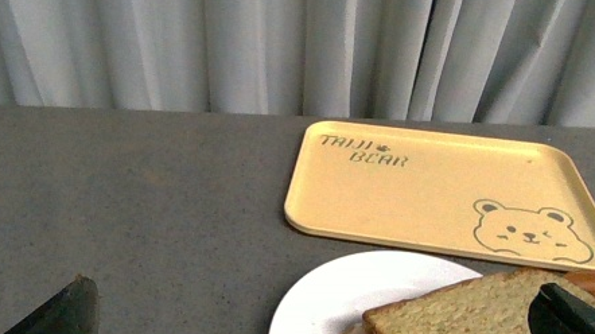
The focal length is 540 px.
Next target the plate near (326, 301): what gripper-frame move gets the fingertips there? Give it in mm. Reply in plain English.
I'd say 40 millimetres right, 211 millimetres down and 231 millimetres forward.
